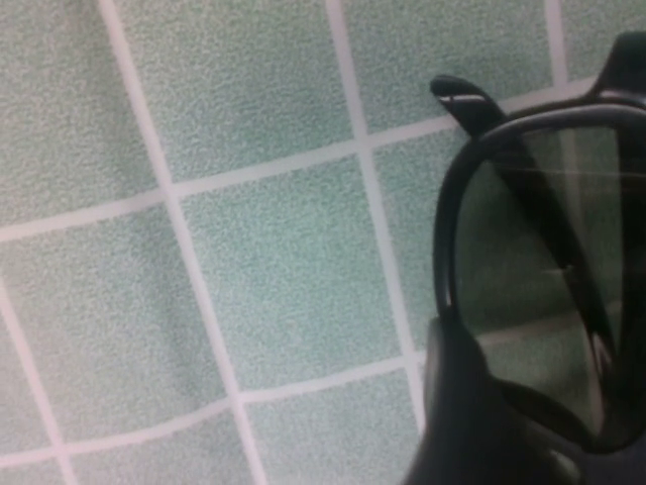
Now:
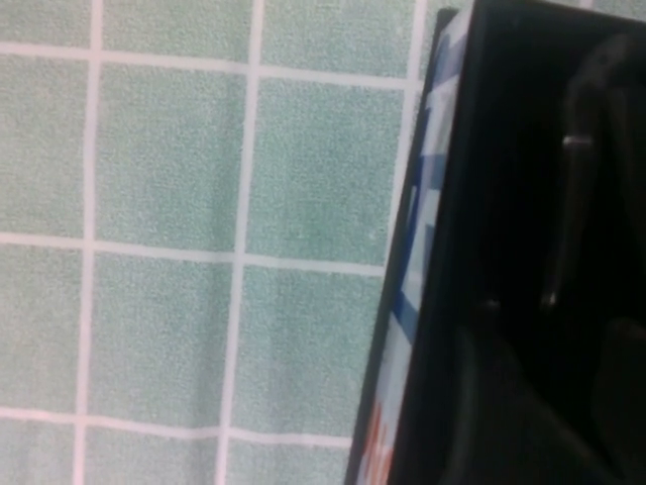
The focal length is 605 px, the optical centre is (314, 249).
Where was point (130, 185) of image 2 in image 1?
out of view
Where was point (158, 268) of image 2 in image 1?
out of view
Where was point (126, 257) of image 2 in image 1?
out of view
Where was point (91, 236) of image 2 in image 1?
out of view
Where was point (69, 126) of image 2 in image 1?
out of view
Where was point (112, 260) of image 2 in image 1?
out of view
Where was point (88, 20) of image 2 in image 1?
out of view
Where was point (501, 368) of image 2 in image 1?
on the gripper
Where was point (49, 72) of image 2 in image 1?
out of view
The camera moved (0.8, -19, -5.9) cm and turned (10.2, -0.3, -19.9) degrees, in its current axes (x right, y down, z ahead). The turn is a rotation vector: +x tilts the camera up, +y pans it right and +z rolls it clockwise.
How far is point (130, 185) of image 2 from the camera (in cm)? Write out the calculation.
Match in image 1: out of view, so can't triangulate
Depth by eye ≈ 15.5 cm
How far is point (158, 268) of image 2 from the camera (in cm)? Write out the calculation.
Match in image 1: out of view, so can't triangulate
Depth by eye ≈ 15.8 cm
